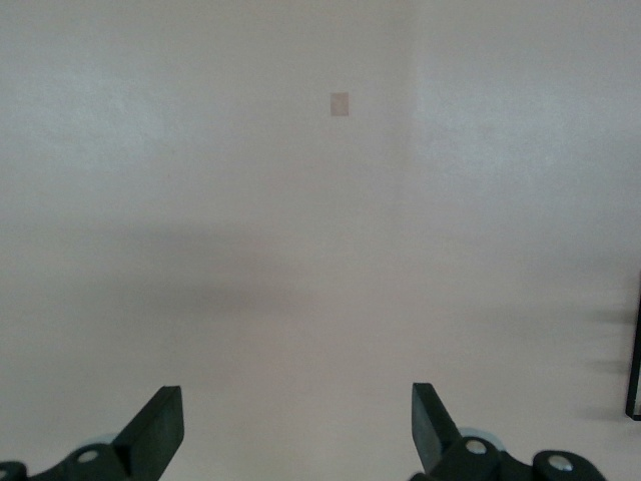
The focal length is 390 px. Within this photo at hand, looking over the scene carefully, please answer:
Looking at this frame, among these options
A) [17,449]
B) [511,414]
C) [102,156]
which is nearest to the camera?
[102,156]

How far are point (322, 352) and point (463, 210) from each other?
0.935 feet

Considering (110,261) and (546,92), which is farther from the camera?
(110,261)

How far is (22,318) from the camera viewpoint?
58.1 centimetres

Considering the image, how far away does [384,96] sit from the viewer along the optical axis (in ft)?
1.670

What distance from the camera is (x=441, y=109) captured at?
50.9 cm

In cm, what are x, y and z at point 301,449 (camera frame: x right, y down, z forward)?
(-3.4, 31.9, 60.1)

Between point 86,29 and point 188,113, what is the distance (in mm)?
170

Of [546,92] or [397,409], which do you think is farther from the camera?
[397,409]

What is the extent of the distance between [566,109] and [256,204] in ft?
1.408

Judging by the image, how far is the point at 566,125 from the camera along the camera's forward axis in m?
0.507

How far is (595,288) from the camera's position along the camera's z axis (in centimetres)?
54.2

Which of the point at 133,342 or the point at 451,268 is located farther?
the point at 133,342

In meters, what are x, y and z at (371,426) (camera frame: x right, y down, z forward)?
(0.072, 0.277, 0.590)

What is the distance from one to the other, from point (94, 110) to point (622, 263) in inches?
29.83

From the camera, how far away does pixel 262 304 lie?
0.564 metres

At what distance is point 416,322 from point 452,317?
52 millimetres

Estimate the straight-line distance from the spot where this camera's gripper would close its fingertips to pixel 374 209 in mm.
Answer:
395

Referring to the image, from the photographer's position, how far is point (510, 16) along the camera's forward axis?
487 millimetres

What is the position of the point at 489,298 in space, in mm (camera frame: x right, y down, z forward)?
(235, 76, 550)

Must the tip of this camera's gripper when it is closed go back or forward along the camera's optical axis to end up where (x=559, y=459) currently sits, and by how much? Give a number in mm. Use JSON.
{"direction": "back", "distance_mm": 68}

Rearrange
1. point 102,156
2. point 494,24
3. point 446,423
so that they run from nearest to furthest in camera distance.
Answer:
point 446,423 < point 494,24 < point 102,156

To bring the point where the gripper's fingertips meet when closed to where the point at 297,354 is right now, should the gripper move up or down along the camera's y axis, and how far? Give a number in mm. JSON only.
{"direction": "down", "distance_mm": 100}

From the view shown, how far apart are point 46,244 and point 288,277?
35.7 centimetres

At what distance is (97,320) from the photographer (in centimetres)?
57.7

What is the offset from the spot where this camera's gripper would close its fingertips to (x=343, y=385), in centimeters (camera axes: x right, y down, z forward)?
(3.9, 14.8, 41.6)

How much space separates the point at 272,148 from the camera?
1.725 feet
